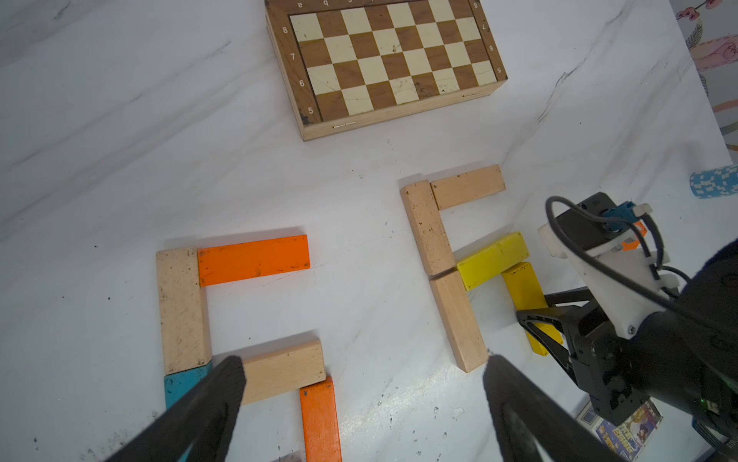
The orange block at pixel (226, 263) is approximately twenty-eight millimetres in width.
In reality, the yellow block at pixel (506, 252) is thirty-one millimetres wide.
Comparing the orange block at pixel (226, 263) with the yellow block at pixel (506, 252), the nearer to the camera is the orange block.
